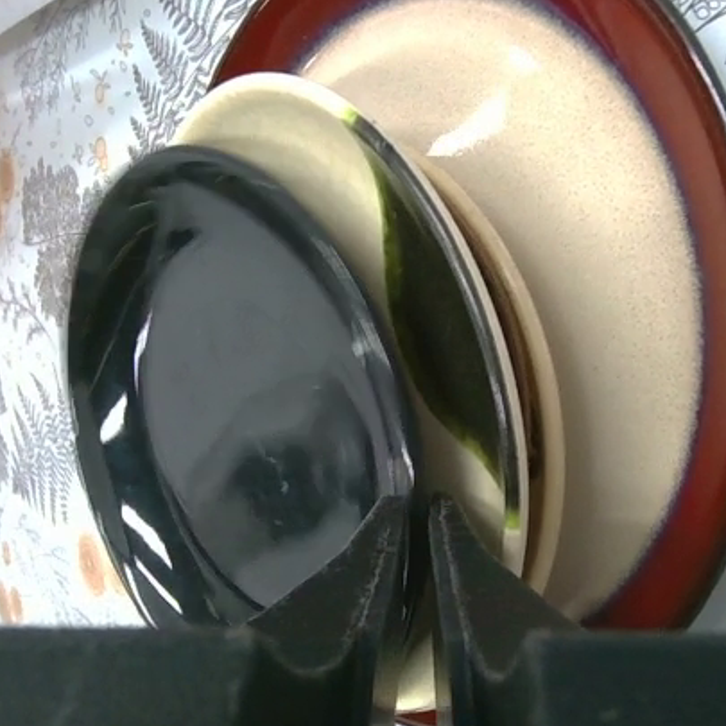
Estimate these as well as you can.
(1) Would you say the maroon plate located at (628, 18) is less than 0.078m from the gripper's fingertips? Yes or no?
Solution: No
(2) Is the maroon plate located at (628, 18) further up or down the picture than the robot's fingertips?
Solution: Up
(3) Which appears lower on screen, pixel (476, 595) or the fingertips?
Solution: Pixel (476, 595)
